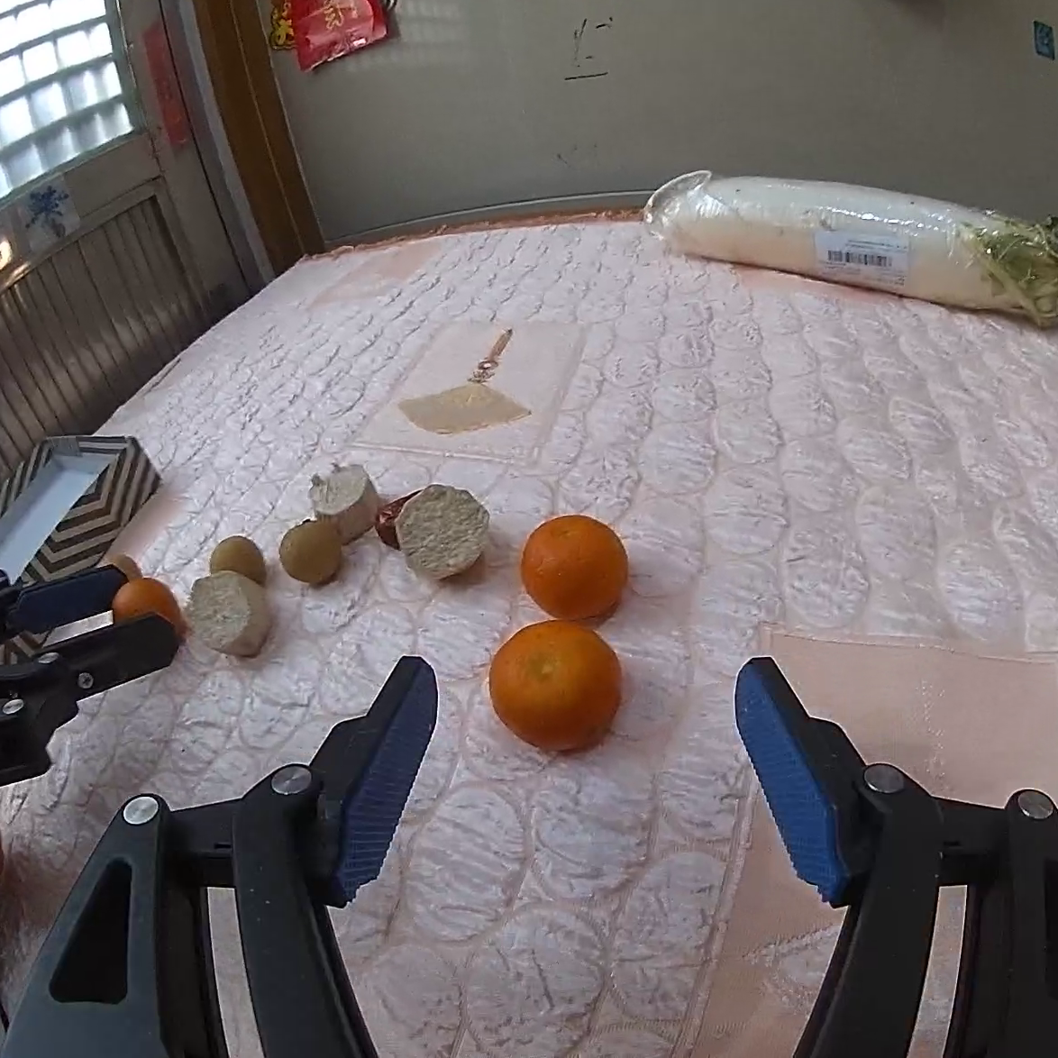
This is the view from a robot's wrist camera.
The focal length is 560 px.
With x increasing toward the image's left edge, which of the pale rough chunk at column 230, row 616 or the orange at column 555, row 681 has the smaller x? the orange
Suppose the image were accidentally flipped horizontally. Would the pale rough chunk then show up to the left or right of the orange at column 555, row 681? right
